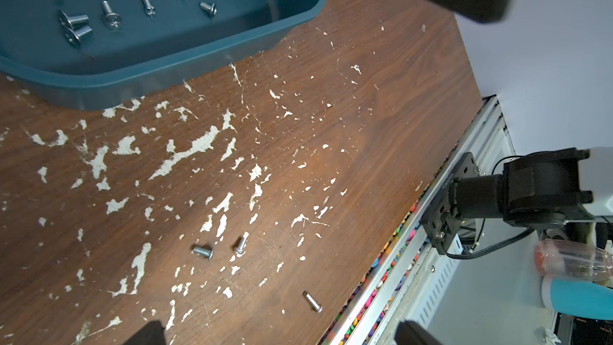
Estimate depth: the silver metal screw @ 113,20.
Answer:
About 17.3 centimetres.
